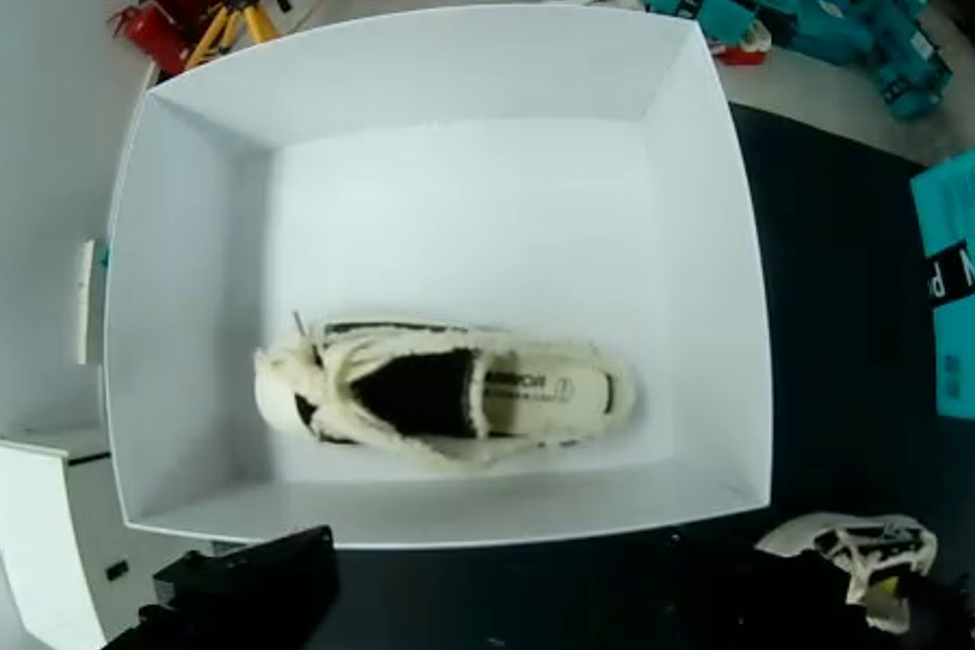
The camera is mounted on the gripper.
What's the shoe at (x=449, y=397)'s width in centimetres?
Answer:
approximately 8.3 cm
